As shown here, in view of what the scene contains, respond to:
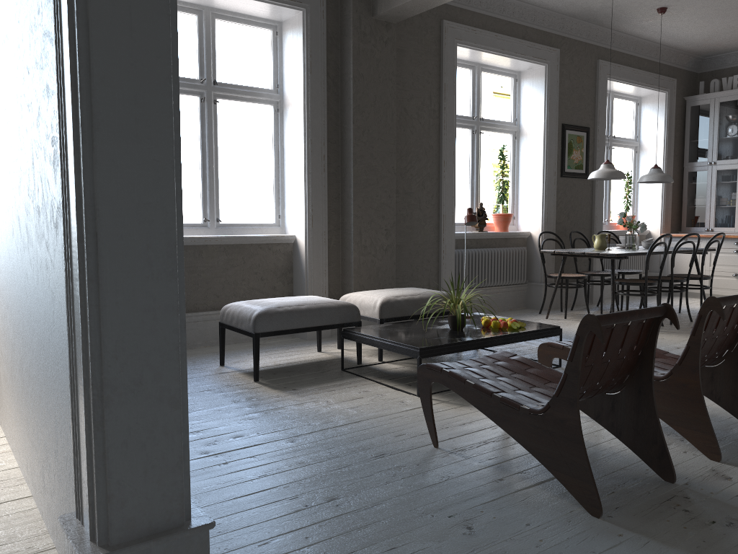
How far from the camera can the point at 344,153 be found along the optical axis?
5.58 m

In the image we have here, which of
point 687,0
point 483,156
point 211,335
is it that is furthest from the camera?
point 483,156

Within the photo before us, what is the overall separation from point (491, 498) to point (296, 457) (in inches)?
35.0

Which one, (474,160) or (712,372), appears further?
(474,160)

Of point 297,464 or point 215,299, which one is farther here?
point 215,299

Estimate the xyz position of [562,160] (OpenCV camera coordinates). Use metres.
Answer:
(1.94, -1.36, 7.46)

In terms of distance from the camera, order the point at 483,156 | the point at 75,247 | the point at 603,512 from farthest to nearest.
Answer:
the point at 483,156, the point at 603,512, the point at 75,247

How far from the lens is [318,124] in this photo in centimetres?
545

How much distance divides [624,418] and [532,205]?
16.4 ft

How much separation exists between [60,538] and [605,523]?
5.77 feet

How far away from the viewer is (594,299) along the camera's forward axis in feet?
26.1

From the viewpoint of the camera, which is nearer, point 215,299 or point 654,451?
point 654,451

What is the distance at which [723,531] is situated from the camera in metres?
2.14

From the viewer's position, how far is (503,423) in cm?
258

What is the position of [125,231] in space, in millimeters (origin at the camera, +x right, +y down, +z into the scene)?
(-596, -99, 1400)

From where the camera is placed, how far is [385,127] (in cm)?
567

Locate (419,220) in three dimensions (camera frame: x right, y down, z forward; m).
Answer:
(0.22, -0.55, 6.23)

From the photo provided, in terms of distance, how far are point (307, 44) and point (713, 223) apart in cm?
621

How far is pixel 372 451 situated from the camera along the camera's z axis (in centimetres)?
288

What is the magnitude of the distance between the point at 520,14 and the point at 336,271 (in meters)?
3.53

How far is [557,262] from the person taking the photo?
24.8 feet

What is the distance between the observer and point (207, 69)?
5.24 m

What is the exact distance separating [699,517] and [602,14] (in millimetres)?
6223
